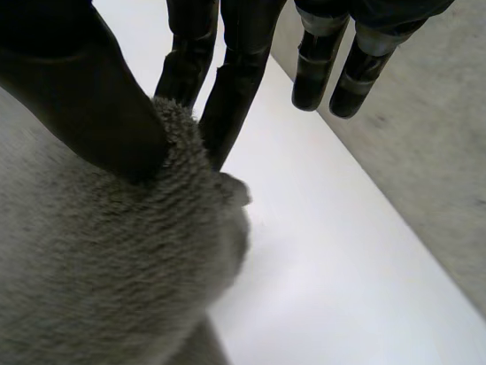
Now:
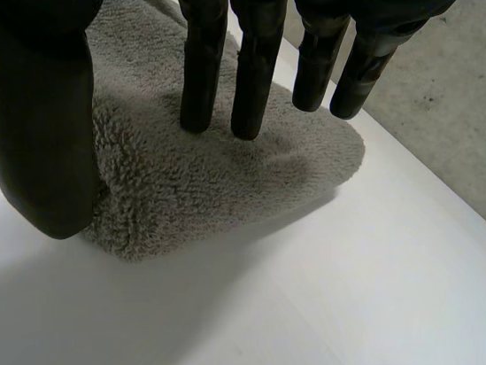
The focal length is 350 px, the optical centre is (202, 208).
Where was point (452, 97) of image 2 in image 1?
[399, 119]
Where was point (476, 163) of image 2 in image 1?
[413, 182]
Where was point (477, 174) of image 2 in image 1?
[413, 192]
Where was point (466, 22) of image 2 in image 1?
[416, 51]
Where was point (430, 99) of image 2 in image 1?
[381, 118]
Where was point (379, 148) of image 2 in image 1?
[321, 159]
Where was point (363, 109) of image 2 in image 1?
[323, 120]
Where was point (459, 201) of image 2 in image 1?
[394, 216]
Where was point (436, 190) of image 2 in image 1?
[370, 204]
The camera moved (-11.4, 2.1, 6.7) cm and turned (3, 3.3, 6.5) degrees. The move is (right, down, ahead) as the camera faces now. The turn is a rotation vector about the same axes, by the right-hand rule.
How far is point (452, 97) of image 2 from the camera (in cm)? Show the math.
Match in image 1: (399, 119)
Lens distortion: small
Without the rotation = (399, 119) rotated by (-3, -3.3, -6.5) degrees = (361, 121)
Disparity in x = 361 - 452 = -91 px
Pixels from centre = 361 - 202 = 159 px
Depth = (focal length · move right - pixels from centre · move ahead) / disparity = (350 · (-11.4) - 159 · 6.7) / (-91) = (-3990 - 1065.3) / (-91) = -5055.3 / (-91) = 55.6 cm
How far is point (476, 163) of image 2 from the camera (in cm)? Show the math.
Match in image 1: (413, 182)
Lens distortion: small
Without the rotation = (413, 182) rotated by (-3, -3.3, -6.5) degrees = (383, 179)
Disparity in x = 383 - 476 = -93 px
Pixels from centre = 383 - 202 = 181 px
Depth = (focal length · move right - pixels from centre · move ahead) / disparity = (350 · (-11.4) - 181 · 6.7) / (-93) = (-3990 - 1212.7) / (-93) = -5202.7 / (-93) = 55.9 cm
